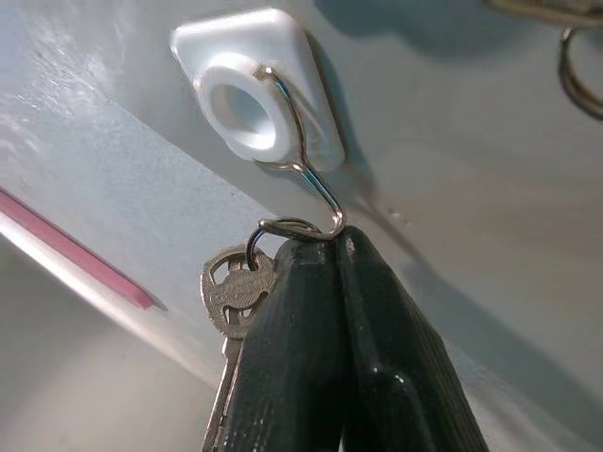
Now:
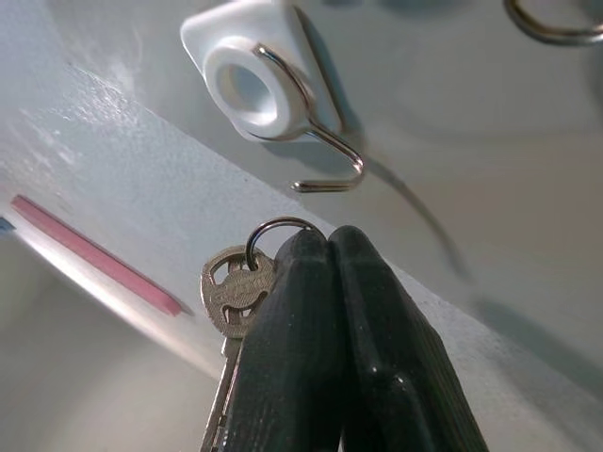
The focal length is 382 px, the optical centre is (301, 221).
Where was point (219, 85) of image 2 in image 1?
[212, 102]
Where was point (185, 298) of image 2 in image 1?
[158, 293]
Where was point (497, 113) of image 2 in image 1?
[521, 170]
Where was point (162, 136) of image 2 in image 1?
[142, 139]
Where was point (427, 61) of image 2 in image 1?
[451, 109]
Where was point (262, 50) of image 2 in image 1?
[265, 75]
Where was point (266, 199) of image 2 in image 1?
[252, 214]
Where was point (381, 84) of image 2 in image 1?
[395, 124]
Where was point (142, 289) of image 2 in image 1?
[113, 281]
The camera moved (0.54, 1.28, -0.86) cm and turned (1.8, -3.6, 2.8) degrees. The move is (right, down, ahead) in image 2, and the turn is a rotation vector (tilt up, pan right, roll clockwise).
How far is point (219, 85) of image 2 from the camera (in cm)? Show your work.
Same point in image 1: (212, 102)
Lens distortion: small
With the camera's turn undone = (212, 102) rotated by (-1.8, 3.6, -2.8) degrees = (232, 120)
Disparity in y = 120 − 85 = 35 px
Pixels from centre = 120 − 221 = -101 px
Depth = (focal length × move down − pixels from centre × move ahead) ÷ disparity = (382 × 1.28 − (-101) × (-0.86)) ÷ 35 = (488.96 − 86.86) ÷ 35 = 402.1 ÷ 35 = 11.5 cm
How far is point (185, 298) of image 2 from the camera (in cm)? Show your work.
Same point in image 1: (158, 293)
Lens distortion: small
With the camera's turn undone = (158, 293) rotated by (-1.8, 3.6, -2.8) degrees = (188, 310)
Disparity in y = 310 − 298 = 12 px
Pixels from centre = 310 − 221 = 89 px
Depth = (focal length × move down − pixels from centre × move ahead) ÷ disparity = (382 × 1.28 − 89 × (-0.86)) ÷ 12 = (488.96 − (-76.54)) ÷ 12 = 565.5 ÷ 12 = 47.1 cm
